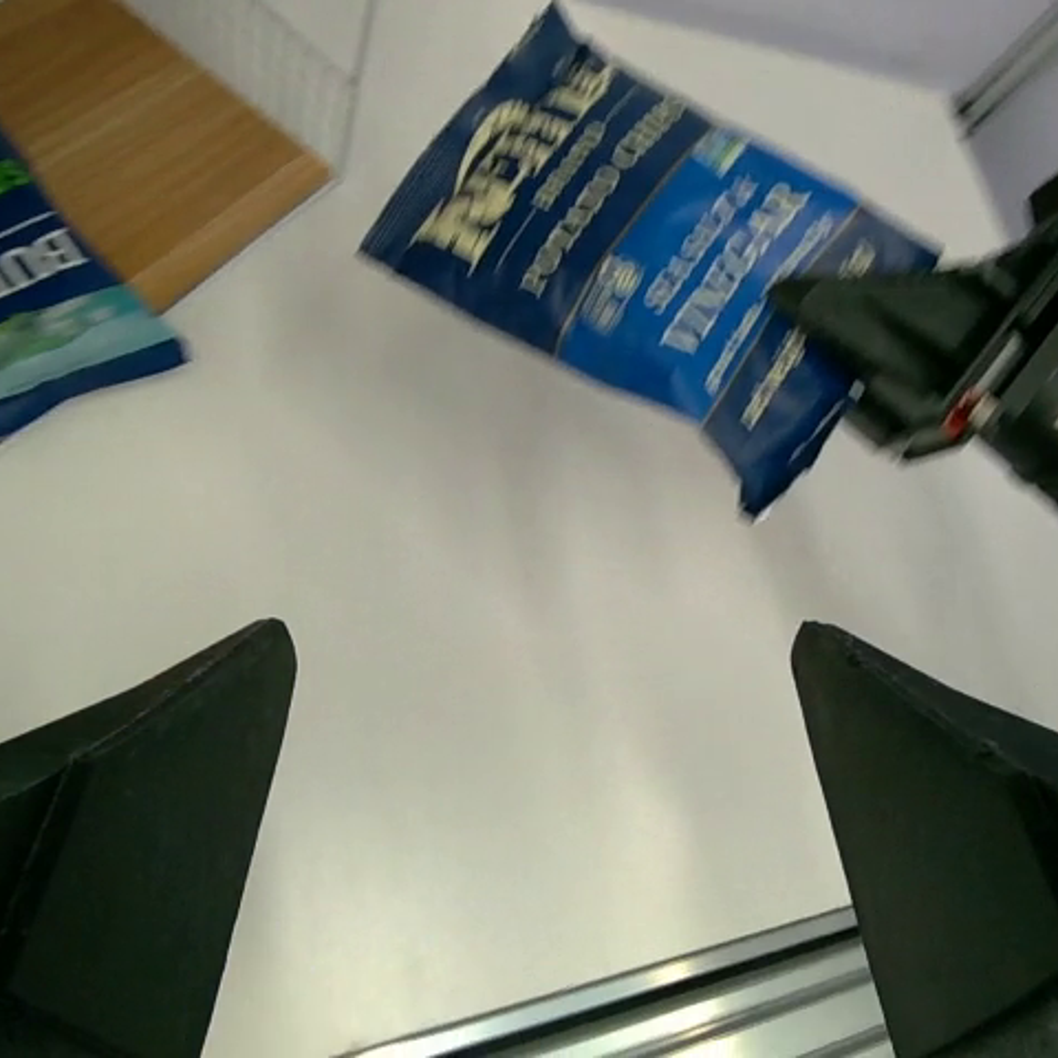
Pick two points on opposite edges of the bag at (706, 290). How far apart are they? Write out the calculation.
Real size ≈ 20.1 cm
Edge pixels: (454, 118), (847, 387)
Size in pixels = √((847 - 454)² + (387 - 118)²) = 476 px
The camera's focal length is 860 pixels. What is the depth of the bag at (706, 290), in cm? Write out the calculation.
Depth = focal length · real size / size in pixels = 860 · 20.1 / 476 = 36.3 cm
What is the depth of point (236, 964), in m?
0.37
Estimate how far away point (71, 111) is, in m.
0.47
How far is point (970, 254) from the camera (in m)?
0.79
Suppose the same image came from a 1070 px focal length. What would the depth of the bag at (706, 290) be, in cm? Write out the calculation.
Depth = focal length · real size / size in pixels = 1070 · 20.1 / 476 = 45.2 cm
